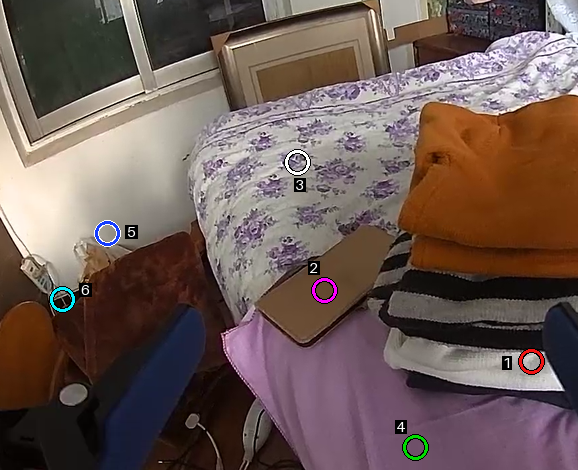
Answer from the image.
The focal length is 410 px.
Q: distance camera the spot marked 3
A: Roughly 64.8 cm.
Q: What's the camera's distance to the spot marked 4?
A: That's 27.3 cm.
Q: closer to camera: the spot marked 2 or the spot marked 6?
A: Pretty sure it's the spot marked 2.
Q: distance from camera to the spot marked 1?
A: The depth is 23.5 cm.
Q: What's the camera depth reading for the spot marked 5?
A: 162.5 cm or so.
